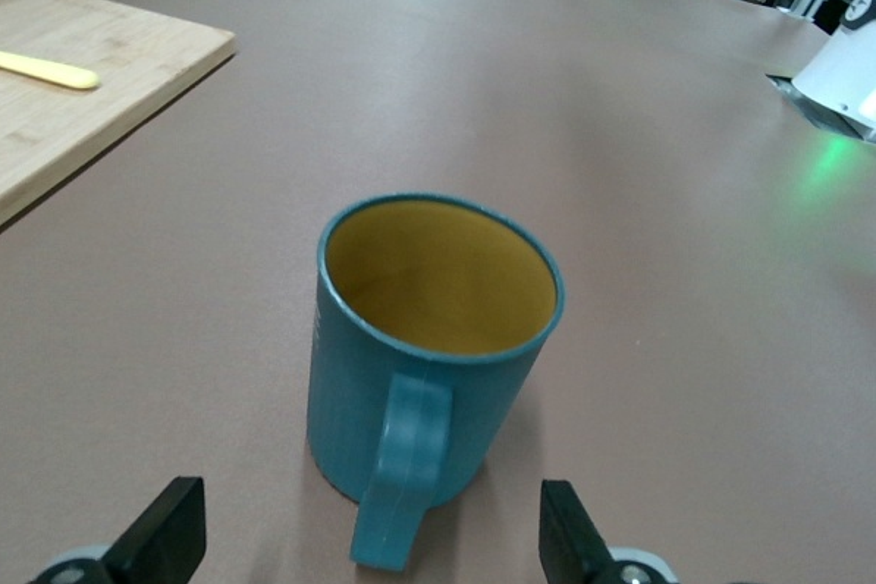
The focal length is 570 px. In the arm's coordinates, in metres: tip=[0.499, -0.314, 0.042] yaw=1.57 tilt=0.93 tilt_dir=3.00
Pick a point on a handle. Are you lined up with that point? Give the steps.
Handle: pixel (414, 438)
Going straight down, the gripper lands at: (375, 491)
Offset right in the image ≈ 0.008 m
Offset up in the image ≈ 0.003 m
Image right, in the arm's axes = (cos(yaw), sin(yaw)) = (cos(1.57), sin(1.57)) = (0.001, 1.000)
Image up, in the arm's axes = (-sin(yaw), cos(yaw)) = (-1.000, 0.001)
Move = offset right · image right + offset up · image up = 0.008 · (0.001, 1.000) + 0.003 · (-1.000, 0.001) = (-0.003, 0.008) m
Target = tip + move = (0.499, -0.314) + (-0.003, 0.008) = (0.496, -0.306) m
Distance to move = √((-0.003)² + 0.008²) = 0.009 m
Lined up (within 0.02 m)? 0.009 < 0.02, so yes
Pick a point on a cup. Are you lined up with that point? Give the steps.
Cup: pixel (440, 295)
Going straight down, the gripper lands at: (375, 491)
Offset right in the image ≈ 0.025 m
Offset up in the image ≈ 0.086 m
Image right, in the arm's axes = (cos(yaw), sin(yaw)) = (cos(1.57), sin(1.57)) = (0.001, 1.000)
Image up, in the arm's axes = (-sin(yaw), cos(yaw)) = (-1.000, 0.001)
Move = offset right · image right + offset up · image up = 0.025 · (0.001, 1.000) + 0.086 · (-1.000, 0.001) = (-0.086, 0.025) m
Target = tip + move = (0.499, -0.314) + (-0.086, 0.025) = (0.413, -0.289) m
Distance to move = √((-0.086)² + 0.025²) = 0.090 m
Lined up (within 0.02 m)? 0.090 ≥ 0.02, so no
